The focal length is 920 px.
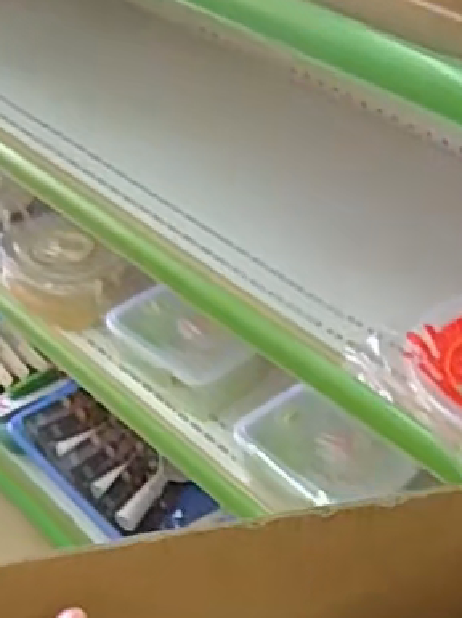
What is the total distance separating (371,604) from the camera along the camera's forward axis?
0.617 m

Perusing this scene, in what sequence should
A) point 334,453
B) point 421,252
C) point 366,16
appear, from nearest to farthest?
point 366,16 < point 421,252 < point 334,453

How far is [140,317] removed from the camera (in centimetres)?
123.6

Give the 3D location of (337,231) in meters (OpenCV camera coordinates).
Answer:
(0.108, -0.076, 0.939)

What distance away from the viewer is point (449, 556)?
600 millimetres

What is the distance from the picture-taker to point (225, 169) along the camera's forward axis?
1.067 m

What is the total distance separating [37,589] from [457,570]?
0.281 meters

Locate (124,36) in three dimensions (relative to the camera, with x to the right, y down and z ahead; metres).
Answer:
(-0.164, -0.419, 1.520)

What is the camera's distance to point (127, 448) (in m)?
1.564

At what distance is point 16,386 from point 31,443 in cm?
23.1

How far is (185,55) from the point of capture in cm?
144.0

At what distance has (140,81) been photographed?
4.447 ft

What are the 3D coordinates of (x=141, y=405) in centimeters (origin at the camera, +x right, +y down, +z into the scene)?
(-11.9, 13.0, 124.1)

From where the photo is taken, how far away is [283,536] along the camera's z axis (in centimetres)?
56.5

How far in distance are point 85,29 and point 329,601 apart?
1166 mm

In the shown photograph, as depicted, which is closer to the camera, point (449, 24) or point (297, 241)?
point (449, 24)

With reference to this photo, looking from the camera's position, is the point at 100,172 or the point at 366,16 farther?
the point at 100,172

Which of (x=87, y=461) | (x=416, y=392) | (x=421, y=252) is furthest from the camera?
(x=87, y=461)

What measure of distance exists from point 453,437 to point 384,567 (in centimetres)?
12.8

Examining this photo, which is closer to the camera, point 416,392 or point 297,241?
point 416,392

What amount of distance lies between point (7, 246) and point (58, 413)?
0.354m

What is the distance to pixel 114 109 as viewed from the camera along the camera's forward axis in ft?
4.151

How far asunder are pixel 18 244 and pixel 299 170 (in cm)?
53.6
